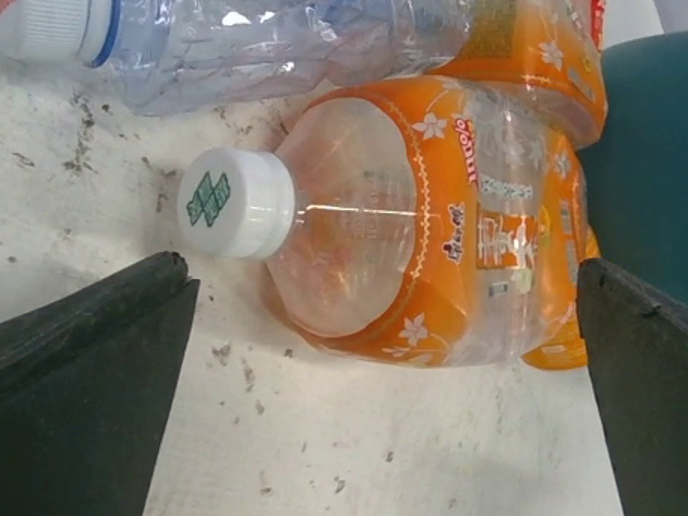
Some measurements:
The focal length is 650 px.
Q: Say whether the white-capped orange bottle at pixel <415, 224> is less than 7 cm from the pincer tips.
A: yes
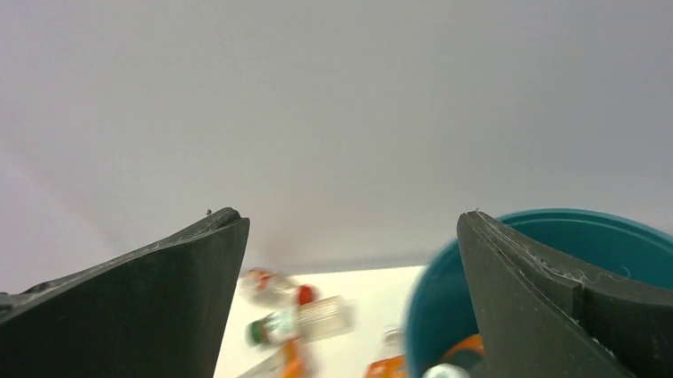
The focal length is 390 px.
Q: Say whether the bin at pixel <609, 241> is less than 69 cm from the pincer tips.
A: yes
